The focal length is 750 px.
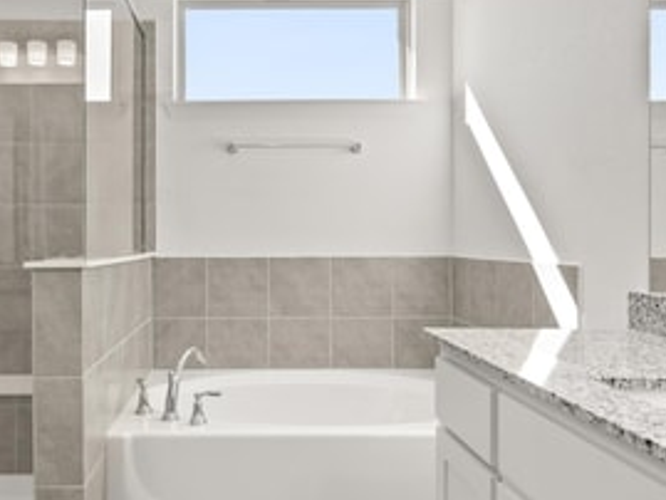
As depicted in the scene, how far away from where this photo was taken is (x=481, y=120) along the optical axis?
3.14 m

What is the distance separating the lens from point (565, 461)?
1.20m

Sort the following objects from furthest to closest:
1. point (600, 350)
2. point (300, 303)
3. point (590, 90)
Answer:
point (300, 303)
point (590, 90)
point (600, 350)

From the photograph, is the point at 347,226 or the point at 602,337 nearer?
the point at 602,337

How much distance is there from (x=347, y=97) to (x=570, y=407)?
242 cm

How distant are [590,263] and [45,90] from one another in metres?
1.75

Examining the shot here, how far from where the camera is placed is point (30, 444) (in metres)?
2.11

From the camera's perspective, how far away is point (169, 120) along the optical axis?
3.25 meters

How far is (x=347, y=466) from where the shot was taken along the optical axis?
7.90ft

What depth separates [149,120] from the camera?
324 centimetres

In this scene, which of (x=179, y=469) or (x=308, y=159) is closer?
(x=179, y=469)

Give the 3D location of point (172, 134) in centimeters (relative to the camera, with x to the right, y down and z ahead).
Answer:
(-73, -51, 326)

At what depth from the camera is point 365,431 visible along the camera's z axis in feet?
8.07

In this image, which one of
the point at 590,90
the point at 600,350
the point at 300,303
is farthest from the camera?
the point at 300,303

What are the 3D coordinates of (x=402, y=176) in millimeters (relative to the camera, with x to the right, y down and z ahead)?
(288, -328, 3412)

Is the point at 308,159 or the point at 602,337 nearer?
the point at 602,337

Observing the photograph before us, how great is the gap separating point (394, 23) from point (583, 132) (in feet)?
4.68

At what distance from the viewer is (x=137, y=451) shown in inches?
90.7

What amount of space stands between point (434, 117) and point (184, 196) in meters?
1.17

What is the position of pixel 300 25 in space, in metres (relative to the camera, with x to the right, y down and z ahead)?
(-0.16, -1.03, 3.44)

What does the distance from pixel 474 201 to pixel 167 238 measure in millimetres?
1323

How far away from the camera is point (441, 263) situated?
343 centimetres

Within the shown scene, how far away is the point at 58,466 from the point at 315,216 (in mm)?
1708
